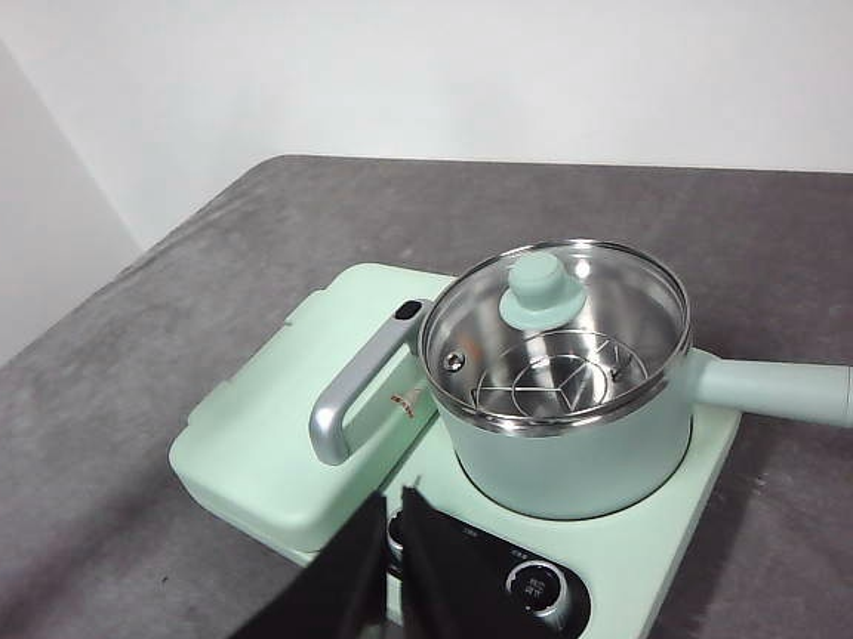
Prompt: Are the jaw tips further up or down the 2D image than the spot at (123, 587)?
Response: In the 2D image, the jaw tips appear further up.

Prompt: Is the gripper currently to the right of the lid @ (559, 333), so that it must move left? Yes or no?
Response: no

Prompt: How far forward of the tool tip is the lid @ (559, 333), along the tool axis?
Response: The lid @ (559, 333): 26.8 cm.

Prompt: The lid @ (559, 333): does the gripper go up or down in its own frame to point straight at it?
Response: Move down.

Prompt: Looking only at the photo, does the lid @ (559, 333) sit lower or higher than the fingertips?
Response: The lid @ (559, 333) is higher in the photo.

